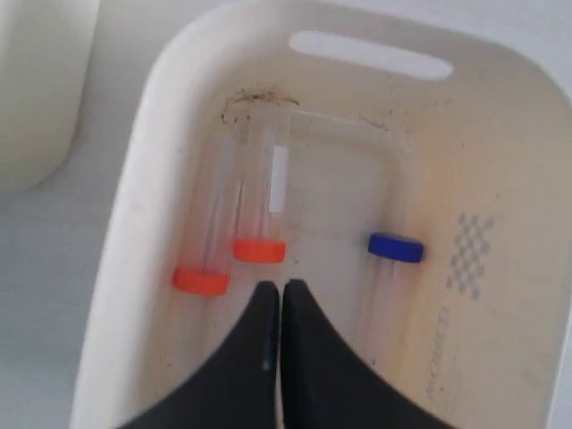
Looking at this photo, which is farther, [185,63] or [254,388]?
[185,63]

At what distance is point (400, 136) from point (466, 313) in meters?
0.128

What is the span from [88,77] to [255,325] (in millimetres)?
264

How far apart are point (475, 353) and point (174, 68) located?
208 mm

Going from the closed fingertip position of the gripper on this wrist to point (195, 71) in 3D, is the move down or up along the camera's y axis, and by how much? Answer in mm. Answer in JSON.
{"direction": "up", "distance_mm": 90}

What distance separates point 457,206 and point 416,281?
2.74 inches

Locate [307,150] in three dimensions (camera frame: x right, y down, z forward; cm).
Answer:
(1.6, -3.2, 31.0)

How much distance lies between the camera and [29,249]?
0.975 feet

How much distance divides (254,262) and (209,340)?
0.062 m

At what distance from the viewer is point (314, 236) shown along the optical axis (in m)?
0.311

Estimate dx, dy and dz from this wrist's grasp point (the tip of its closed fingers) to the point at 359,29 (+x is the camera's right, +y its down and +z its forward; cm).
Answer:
(3.1, -10.0, 6.0)

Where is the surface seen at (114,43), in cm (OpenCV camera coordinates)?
(-11.5, -10.3, 30.0)

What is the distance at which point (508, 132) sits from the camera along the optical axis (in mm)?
224

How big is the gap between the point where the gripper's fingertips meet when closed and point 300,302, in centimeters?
2.0

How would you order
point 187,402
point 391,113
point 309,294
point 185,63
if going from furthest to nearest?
point 391,113, point 185,63, point 309,294, point 187,402

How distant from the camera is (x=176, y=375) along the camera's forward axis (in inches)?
12.01

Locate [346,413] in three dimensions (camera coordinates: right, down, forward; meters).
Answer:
(0.009, 0.030, 0.062)

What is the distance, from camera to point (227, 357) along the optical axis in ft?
0.260

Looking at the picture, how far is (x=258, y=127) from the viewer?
1.004 feet

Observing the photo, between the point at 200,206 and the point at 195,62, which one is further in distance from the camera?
the point at 200,206

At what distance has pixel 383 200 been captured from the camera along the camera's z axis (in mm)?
315

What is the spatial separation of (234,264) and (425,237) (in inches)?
5.33

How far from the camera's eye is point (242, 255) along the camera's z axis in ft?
0.943

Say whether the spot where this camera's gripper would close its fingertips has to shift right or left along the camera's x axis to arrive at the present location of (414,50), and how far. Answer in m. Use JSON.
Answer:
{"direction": "right", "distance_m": 0.055}

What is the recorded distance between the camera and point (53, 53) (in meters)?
0.284

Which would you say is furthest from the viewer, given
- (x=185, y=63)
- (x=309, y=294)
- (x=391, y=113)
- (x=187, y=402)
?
(x=391, y=113)

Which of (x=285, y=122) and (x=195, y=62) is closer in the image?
(x=195, y=62)
